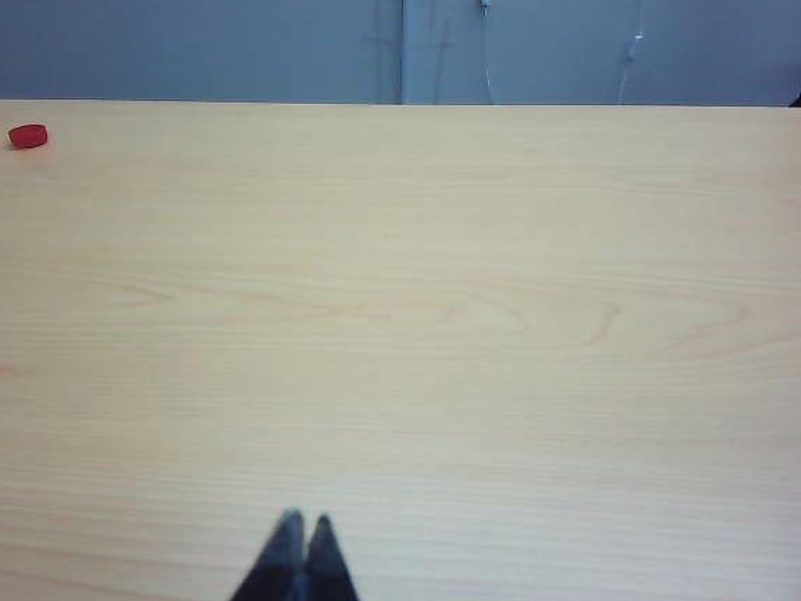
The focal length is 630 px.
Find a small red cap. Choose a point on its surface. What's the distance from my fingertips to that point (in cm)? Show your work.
Where the fingertips would meet: pixel (307, 538), depth ≈ 9.5 cm
Small red cap: pixel (28, 136), depth ≈ 59.2 cm
Ahead = object depth - fingertip depth = 59.2 - 9.5 = 49.7 cm
Right of the fingertips ≈ -31.0 cm
Down from the fingertips ≈ -17.9 cm
Distance = sqrt(ahead^2 + right^2 + down^2) = sqrt(49.7^2 + (-31.0)^2 + (-17.9)^2) = 61.2 cm
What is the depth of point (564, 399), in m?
0.305
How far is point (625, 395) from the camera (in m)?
0.307
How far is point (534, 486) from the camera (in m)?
0.263
